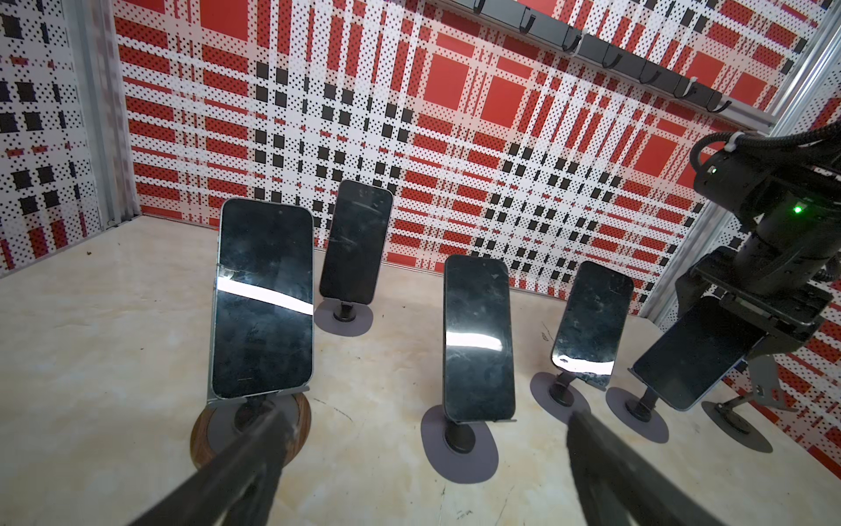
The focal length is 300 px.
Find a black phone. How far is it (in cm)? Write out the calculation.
Position in the image: (363, 203)
Endpoints: (344, 301), (368, 185)
Span in pixels = sqrt((368 - 344)^2 + (301 - 185)^2) = 118 px
Physical span: about 14.5 cm
Depth = focal length * physical span / span in pixels = 300 * 14.5 / 118 = 36.9 cm
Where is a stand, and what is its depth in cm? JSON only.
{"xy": [346, 313], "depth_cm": 43.5}
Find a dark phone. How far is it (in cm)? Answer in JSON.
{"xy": [711, 338], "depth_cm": 38.6}
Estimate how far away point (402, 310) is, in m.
0.493
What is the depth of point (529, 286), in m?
0.763
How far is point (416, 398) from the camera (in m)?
0.346
